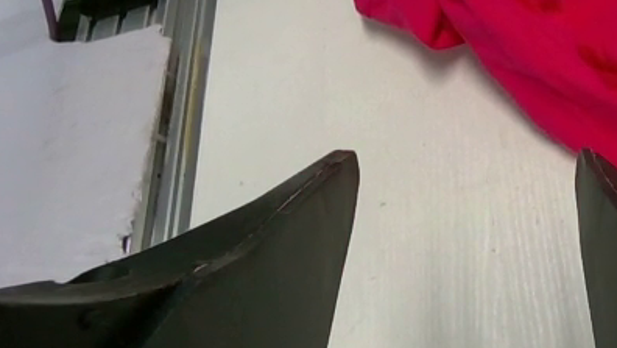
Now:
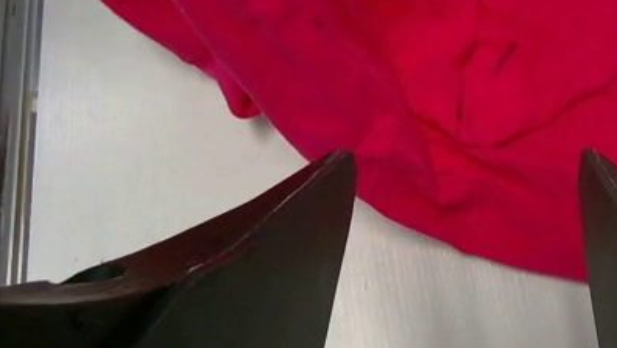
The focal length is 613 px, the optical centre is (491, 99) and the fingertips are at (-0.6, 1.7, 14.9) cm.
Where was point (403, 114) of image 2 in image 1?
[576, 59]
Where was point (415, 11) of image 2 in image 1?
out of view
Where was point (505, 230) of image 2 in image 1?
out of view
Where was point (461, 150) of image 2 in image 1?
out of view
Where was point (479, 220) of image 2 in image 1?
out of view
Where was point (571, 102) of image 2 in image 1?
out of view
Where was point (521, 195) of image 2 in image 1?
out of view
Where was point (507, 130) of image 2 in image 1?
out of view
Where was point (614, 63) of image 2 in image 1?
out of view
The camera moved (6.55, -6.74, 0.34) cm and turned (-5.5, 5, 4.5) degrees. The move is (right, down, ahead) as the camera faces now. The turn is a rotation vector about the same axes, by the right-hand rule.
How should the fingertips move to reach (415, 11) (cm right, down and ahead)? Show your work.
In image 1: out of view, so can't triangulate
Depth by eye ≈ 34.2 cm
Right of the camera = (x − centre x) × depth / focal length = (415 − 491) × 34.2 / 613 = -4.2 cm
Down from the camera = (y − centre y) × depth / focal length = (11 − 99) × 34.2 / 613 = -4.9 cm
Offset = (right, down, depth) − fingertips = (-4.2, -4.9, 34.2) − (-0.6, 1.7, 14.9) = (-3.6, -6.6, 19.3) cm
Between the fingers? no
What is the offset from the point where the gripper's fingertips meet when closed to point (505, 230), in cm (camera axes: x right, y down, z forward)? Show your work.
In image 1: out of view, so can't triangulate
Depth by eye ≈ 30.6 cm
Right of the camera = (x − centre x) × depth / focal length = (505 − 491) × 30.6 / 613 = 0.7 cm
Down from the camera = (y − centre y) × depth / focal length = (230 − 99) × 30.6 / 613 = 6.5 cm
Offset = (right, down, depth) − fingertips = (0.7, 6.5, 30.6) − (-0.6, 1.7, 14.9) = (1.3, 4.8, 15.7) cm
Between the fingers? no
